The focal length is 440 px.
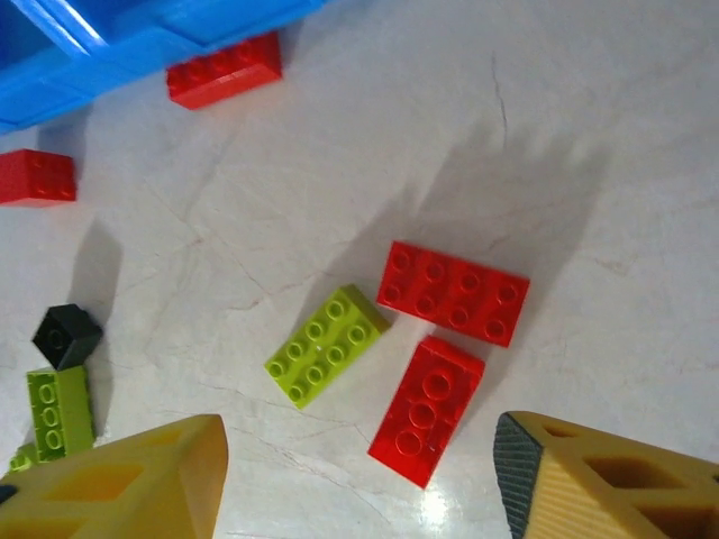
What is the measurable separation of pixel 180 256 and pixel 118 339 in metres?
0.08

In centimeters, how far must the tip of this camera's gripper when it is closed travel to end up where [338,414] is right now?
15.8

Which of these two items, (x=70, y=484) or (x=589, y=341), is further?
(x=589, y=341)

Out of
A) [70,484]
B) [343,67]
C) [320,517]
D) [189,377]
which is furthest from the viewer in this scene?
[189,377]

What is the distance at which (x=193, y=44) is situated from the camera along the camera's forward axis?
0.22 m

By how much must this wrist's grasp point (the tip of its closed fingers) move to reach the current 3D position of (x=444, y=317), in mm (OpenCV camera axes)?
(39, -14, 106)

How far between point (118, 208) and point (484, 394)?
0.839 feet

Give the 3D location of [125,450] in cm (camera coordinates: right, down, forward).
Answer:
(-3.8, 3.0, 7.3)

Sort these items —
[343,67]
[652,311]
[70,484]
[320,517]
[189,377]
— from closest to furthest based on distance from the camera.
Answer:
[70,484] < [652,311] < [343,67] < [320,517] < [189,377]

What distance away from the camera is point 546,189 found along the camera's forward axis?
19.9 centimetres

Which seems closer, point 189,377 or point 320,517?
point 320,517

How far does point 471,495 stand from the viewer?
0.723 feet

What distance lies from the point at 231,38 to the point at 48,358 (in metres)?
0.24

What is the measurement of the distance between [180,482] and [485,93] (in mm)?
200

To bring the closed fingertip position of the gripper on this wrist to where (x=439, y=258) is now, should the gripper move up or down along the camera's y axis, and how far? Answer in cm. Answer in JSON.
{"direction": "up", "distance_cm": 4.0}

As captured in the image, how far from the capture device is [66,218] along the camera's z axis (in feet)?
1.02

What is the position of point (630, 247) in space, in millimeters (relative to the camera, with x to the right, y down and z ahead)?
(119, -10, 188)

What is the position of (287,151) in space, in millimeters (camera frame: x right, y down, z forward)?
(-37, -67, 245)

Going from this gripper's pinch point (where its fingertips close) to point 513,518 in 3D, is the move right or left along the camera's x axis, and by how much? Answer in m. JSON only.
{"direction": "right", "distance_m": 0.030}

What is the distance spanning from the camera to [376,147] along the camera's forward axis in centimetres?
22.6

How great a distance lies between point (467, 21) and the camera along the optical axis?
0.21 m

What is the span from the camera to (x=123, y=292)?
296 mm

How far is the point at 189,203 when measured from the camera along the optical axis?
27.1 centimetres

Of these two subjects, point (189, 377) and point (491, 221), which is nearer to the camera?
point (491, 221)

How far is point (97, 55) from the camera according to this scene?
0.715 feet

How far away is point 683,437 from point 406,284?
134 mm

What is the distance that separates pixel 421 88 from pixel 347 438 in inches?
7.40
